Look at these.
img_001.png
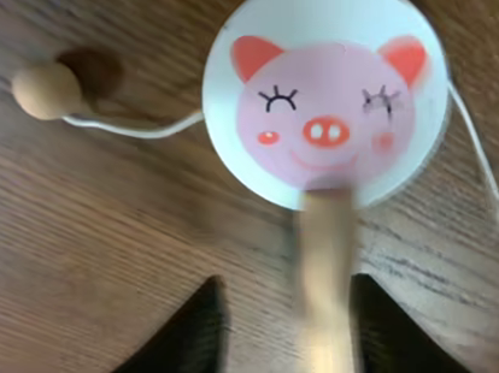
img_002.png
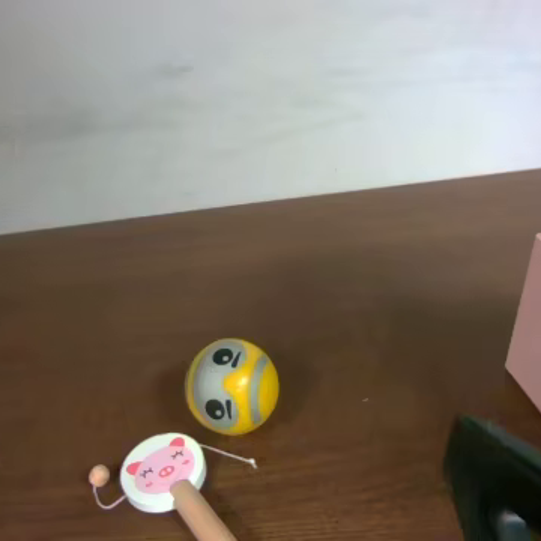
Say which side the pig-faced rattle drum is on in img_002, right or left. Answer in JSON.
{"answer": "left"}
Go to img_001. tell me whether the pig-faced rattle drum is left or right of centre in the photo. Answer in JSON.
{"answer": "right"}
